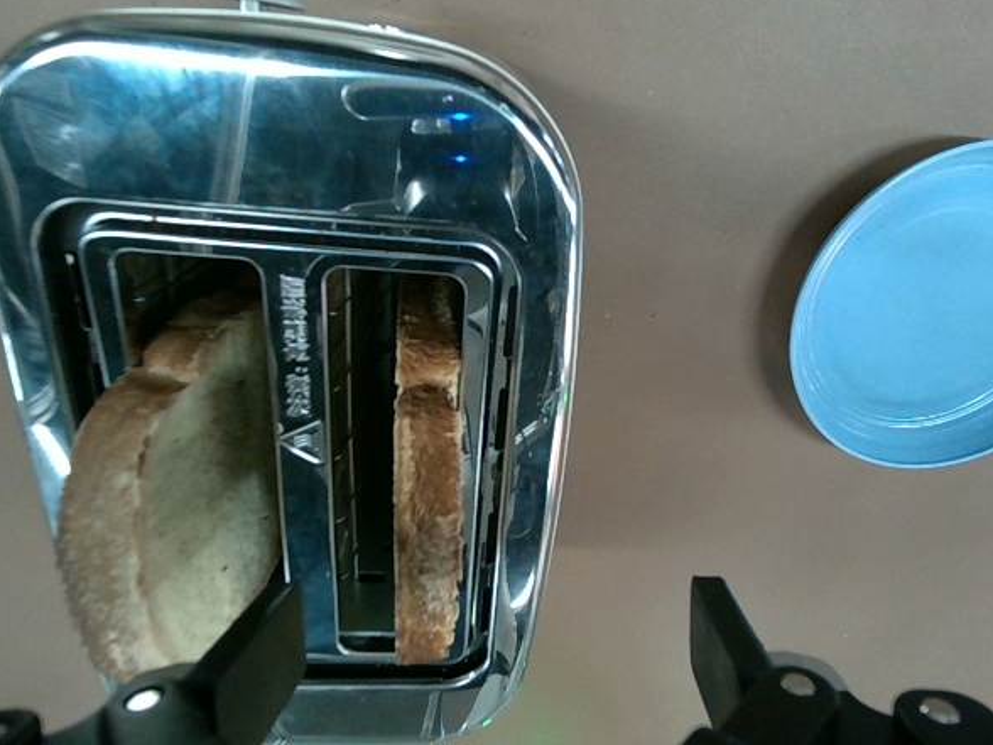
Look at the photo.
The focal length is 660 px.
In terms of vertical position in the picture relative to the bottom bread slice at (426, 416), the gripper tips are further down.
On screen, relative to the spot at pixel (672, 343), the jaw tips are lower.
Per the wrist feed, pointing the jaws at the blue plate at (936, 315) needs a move up.
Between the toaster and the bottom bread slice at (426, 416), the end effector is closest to the bottom bread slice.
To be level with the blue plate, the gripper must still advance 222 mm.
